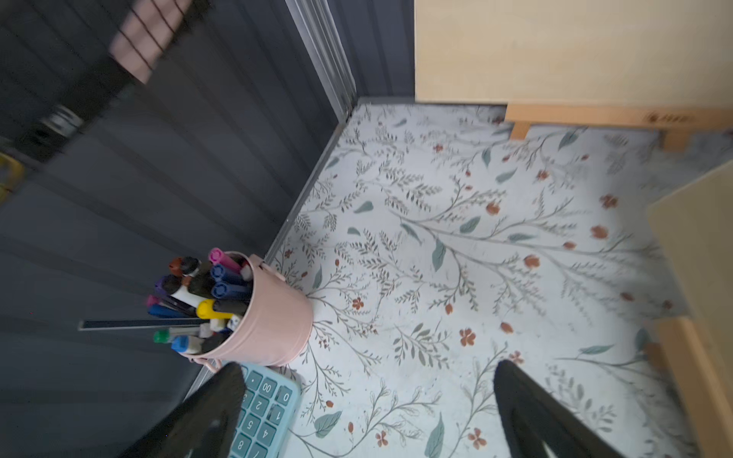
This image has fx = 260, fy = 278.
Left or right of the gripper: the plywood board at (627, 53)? right
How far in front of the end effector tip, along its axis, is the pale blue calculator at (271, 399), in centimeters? 11 centimeters
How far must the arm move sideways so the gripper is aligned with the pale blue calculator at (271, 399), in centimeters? left: 10 centimeters
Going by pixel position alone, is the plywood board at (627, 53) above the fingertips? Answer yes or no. yes
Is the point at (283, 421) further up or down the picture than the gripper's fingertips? down
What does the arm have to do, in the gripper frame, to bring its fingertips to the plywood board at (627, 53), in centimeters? right: 26 centimeters; up: 12 centimeters; forward: 24 centimeters
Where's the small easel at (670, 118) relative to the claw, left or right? right
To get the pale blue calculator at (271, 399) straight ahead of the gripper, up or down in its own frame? down
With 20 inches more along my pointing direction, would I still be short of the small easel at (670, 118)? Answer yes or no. no
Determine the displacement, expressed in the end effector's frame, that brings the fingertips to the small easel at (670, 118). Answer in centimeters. right: 31 centimeters; up: 6 centimeters; forward: 21 centimeters
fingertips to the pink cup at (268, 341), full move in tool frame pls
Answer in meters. left: 0.10 meters; down: 0.12 meters; forward: 0.12 meters
